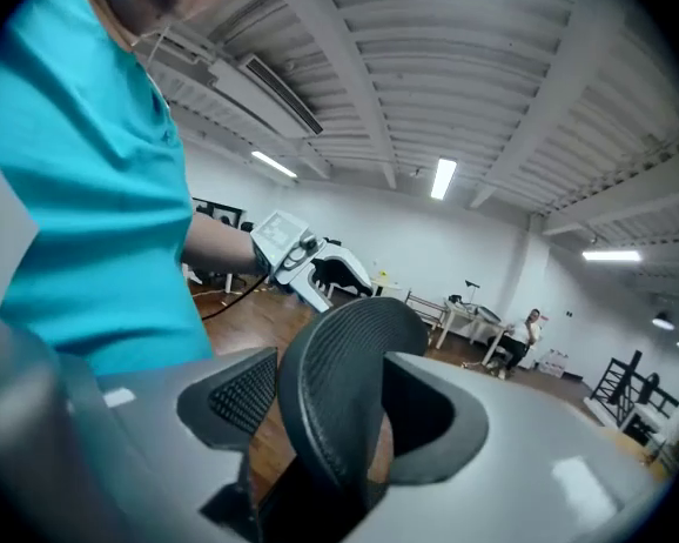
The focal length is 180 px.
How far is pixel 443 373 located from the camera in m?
0.071

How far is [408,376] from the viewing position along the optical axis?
7.9 cm

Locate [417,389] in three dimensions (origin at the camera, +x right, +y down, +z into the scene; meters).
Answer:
(0.037, 0.056, 0.073)

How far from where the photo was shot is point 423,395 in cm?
6.9

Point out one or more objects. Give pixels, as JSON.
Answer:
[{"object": "mesh backrest", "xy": [336, 376]}]

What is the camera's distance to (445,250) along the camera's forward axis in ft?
11.589

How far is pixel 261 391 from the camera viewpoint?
83 mm

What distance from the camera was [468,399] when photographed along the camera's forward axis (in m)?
0.051

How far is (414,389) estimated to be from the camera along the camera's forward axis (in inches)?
2.96

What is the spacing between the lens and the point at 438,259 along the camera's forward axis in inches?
140.64

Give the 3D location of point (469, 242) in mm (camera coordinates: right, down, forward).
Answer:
(2827, -594, 3384)
